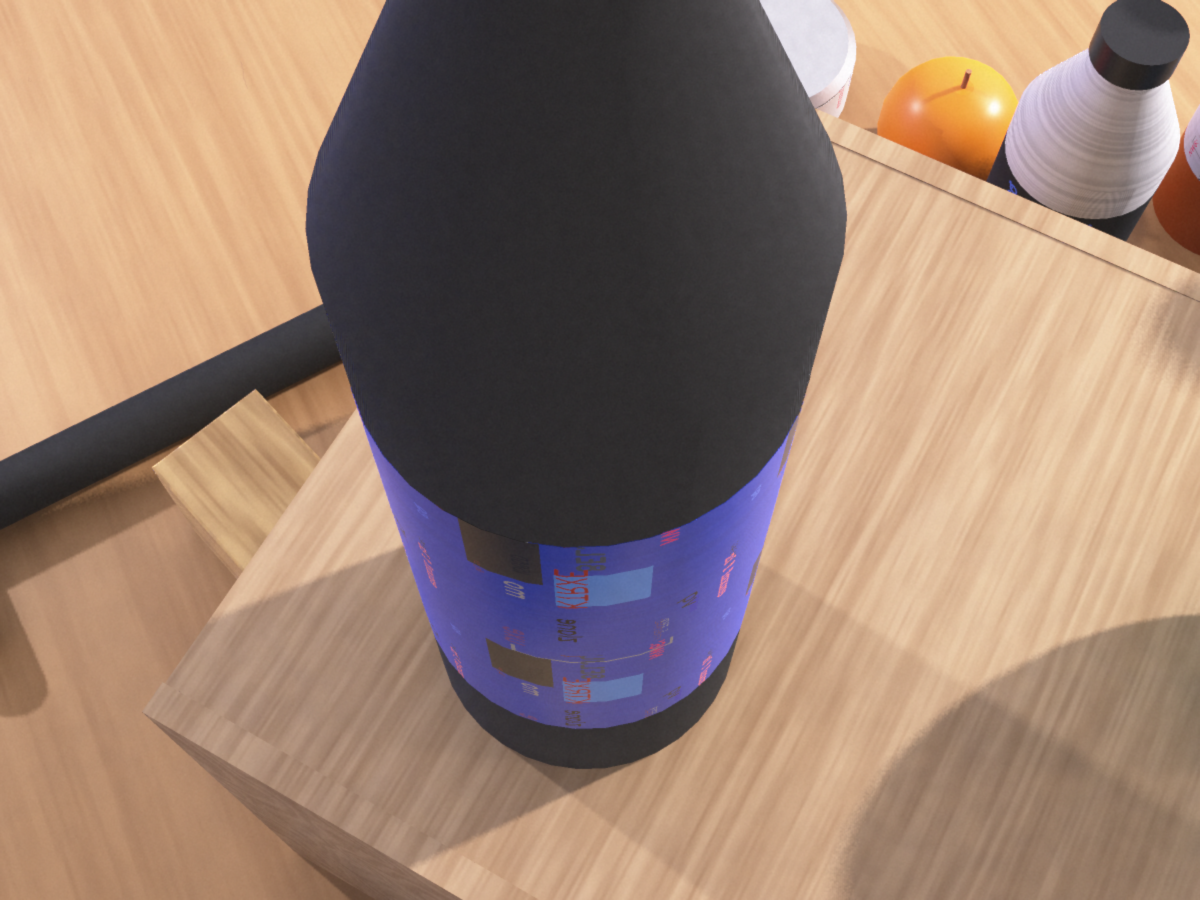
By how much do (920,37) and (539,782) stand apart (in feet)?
1.58

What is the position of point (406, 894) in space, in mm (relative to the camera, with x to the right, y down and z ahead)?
(-57, 130, 429)

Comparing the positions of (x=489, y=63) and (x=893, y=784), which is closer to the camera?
(x=489, y=63)

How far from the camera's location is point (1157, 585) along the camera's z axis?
378mm

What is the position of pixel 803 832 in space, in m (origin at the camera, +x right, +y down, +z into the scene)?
(0.049, 0.092, 0.351)

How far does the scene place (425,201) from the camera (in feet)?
0.56

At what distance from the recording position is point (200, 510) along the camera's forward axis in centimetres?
53.6

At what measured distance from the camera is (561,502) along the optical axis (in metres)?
0.21

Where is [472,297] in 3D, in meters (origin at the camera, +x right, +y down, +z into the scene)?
(-0.015, -0.018, 0.176)

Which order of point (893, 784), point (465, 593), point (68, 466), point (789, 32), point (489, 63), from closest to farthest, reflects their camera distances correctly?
1. point (489, 63)
2. point (465, 593)
3. point (893, 784)
4. point (68, 466)
5. point (789, 32)

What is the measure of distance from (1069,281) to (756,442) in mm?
237

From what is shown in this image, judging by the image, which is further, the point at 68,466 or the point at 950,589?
the point at 68,466

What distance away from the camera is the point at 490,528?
0.22 m

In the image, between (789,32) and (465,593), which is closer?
(465,593)

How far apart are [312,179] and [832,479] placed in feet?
0.71

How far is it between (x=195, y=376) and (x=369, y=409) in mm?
410

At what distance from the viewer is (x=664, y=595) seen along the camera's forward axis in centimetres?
25.0

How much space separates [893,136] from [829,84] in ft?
0.13

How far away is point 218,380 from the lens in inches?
23.65

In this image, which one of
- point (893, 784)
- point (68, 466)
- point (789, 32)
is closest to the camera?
point (893, 784)

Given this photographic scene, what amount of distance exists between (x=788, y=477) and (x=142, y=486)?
12.76 inches

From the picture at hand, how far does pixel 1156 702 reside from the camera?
365 millimetres

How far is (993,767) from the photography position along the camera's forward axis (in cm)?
35.8
